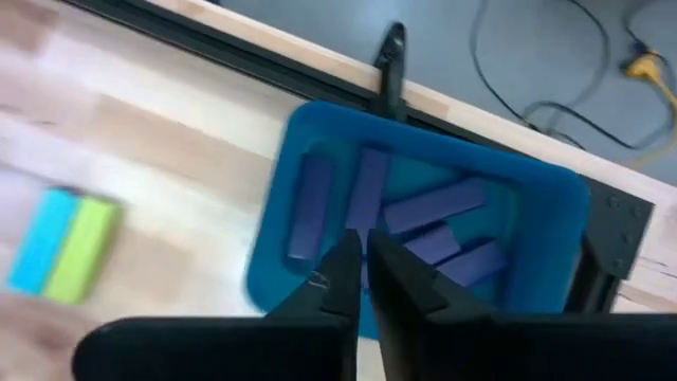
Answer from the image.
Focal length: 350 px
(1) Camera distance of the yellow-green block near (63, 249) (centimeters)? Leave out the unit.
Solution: 22.8
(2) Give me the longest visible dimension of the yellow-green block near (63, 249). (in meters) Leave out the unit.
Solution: 0.072
